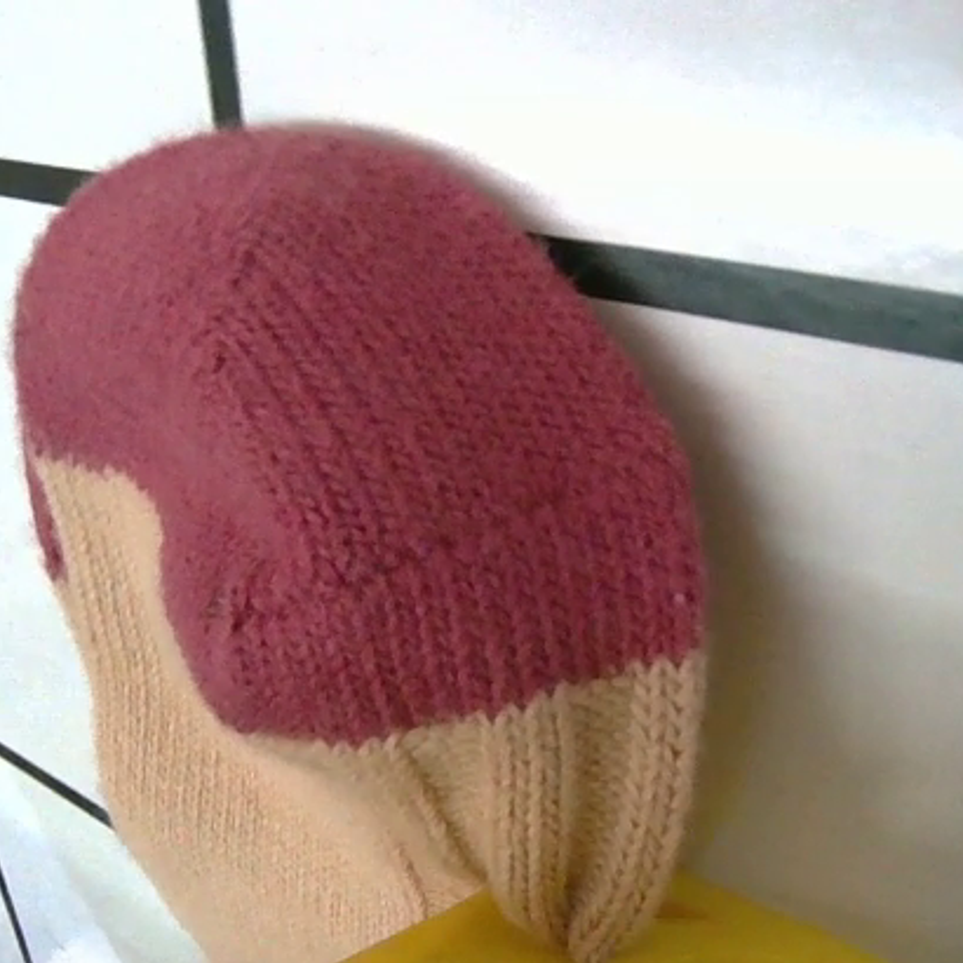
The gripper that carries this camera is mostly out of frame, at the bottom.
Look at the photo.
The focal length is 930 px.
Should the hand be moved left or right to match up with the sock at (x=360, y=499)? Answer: Left.
